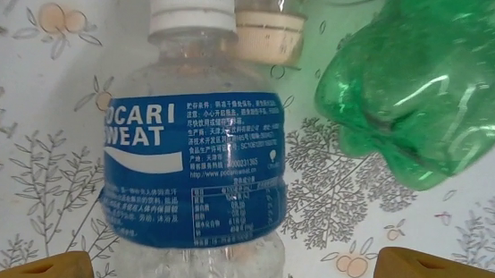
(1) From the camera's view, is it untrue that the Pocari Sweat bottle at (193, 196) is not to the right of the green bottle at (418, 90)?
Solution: no
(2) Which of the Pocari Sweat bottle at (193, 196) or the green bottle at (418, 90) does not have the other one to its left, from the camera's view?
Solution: the Pocari Sweat bottle
